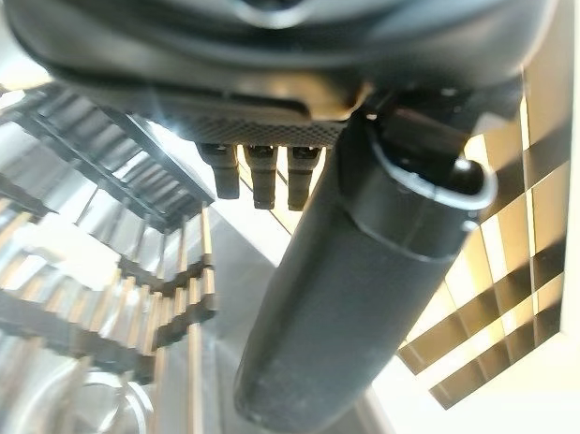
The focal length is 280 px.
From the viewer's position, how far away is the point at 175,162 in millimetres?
388

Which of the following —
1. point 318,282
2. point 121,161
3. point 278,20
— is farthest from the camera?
point 121,161

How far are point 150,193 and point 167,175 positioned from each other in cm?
3.3

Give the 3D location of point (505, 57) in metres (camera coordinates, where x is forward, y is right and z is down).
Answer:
(0.045, 0.034, -0.025)

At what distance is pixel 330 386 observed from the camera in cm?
7.1

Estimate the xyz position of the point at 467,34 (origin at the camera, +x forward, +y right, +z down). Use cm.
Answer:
(4.1, 2.6, -2.7)

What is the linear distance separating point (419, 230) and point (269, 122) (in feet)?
0.119

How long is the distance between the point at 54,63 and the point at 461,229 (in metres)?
0.074

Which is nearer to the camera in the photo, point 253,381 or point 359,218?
point 359,218

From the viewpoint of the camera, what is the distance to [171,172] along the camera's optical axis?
0.388 m

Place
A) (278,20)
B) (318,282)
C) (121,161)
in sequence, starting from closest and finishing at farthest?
(278,20) < (318,282) < (121,161)

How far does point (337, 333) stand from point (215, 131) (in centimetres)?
5.7

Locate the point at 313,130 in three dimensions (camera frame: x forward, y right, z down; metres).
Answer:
(0.068, 0.006, -0.020)

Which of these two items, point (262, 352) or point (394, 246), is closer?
point (394, 246)

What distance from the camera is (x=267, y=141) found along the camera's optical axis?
0.253ft

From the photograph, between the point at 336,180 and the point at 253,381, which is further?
the point at 253,381

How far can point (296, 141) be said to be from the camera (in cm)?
7.6

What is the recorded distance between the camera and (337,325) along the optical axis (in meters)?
0.063

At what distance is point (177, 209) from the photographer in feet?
1.325

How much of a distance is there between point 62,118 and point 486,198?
1.385 ft

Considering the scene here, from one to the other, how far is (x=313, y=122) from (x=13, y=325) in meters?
0.212

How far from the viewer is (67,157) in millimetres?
354

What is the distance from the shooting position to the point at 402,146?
52mm
